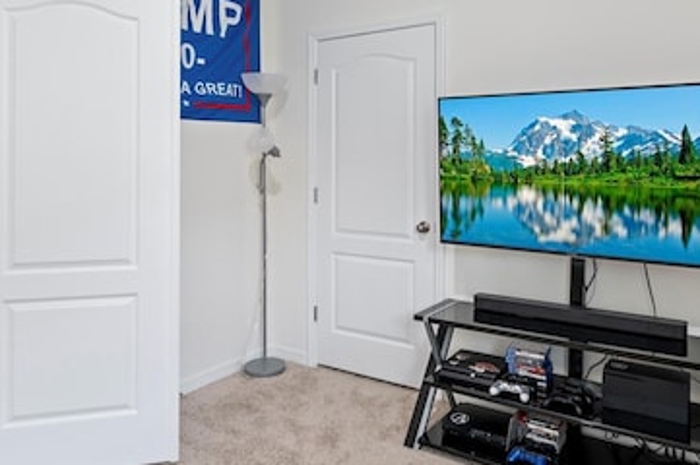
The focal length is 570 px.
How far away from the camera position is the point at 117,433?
255 cm

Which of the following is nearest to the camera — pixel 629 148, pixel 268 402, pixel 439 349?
pixel 629 148

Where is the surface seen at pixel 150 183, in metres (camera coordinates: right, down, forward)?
(-0.86, -0.22, 2.47)

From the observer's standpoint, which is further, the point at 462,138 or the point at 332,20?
the point at 332,20

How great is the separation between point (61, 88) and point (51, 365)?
3.72 feet

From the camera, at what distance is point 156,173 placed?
2.47 m

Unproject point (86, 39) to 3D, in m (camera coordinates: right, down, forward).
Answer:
(-1.09, -0.80, 2.31)

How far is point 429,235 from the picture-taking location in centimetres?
317

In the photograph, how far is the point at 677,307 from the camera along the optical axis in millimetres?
2471

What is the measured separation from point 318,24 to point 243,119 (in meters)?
0.76

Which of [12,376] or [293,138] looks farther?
[293,138]

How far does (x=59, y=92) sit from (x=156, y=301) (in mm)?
960

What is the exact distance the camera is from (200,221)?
3349 millimetres

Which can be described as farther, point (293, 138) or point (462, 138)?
point (293, 138)

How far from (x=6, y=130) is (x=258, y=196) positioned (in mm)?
1648

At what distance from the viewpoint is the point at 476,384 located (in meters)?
2.54

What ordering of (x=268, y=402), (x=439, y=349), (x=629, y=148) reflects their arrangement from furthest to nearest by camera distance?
(x=268, y=402) → (x=439, y=349) → (x=629, y=148)

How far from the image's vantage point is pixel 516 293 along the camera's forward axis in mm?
2910

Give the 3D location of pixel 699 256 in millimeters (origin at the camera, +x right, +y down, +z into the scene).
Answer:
(1335, 88, 2149)

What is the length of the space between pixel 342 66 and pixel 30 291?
2.01 metres

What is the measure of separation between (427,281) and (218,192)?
53.0 inches

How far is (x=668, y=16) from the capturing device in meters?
2.36

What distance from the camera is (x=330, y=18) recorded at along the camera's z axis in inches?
133
